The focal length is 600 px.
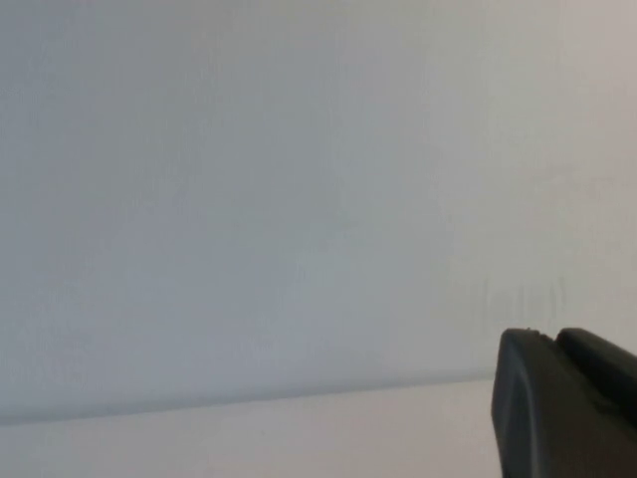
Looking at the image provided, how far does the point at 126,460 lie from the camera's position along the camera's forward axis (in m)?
0.623

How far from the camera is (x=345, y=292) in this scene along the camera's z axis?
2.305ft

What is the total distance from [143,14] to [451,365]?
521 millimetres

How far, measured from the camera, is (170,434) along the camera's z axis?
669 mm

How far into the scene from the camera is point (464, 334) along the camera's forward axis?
73.0cm

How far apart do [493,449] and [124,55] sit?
538mm

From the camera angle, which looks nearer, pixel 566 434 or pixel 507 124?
pixel 566 434

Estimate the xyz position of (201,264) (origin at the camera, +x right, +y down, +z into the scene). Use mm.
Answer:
(-128, 20, 679)

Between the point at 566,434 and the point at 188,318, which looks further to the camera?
the point at 188,318

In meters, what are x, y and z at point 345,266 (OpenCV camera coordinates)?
(0.036, 0.022, 0.693)

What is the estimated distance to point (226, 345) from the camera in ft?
2.312

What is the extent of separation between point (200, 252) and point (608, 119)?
468 millimetres

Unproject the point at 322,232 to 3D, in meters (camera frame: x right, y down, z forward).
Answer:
(0.009, -0.016, 0.679)

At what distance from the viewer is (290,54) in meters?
0.612

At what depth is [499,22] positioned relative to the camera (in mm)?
614

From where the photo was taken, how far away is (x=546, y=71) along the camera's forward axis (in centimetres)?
63.3

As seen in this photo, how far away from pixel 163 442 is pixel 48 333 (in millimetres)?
180

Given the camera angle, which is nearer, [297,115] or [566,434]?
[566,434]

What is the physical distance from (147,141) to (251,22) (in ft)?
0.533

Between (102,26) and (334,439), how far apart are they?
0.481 meters

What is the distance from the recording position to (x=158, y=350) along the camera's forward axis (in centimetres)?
69.8
